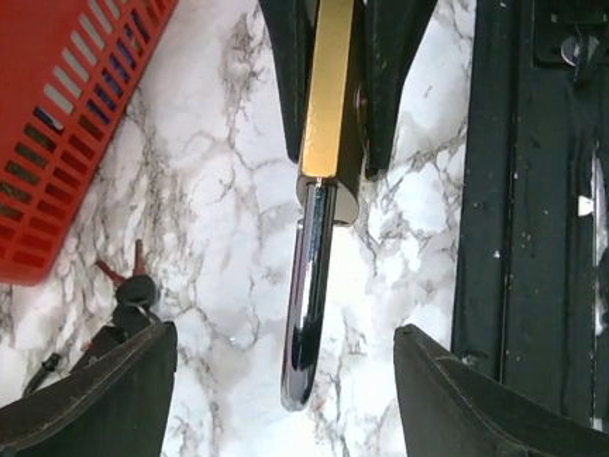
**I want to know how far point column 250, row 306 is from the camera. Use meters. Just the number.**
0.435

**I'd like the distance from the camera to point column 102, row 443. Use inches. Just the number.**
3.7

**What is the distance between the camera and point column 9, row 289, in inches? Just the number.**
18.7

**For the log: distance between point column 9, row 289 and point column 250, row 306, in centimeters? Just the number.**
21.8

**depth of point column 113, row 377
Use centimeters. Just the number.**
10.3

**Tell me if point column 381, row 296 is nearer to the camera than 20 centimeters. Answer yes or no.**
no

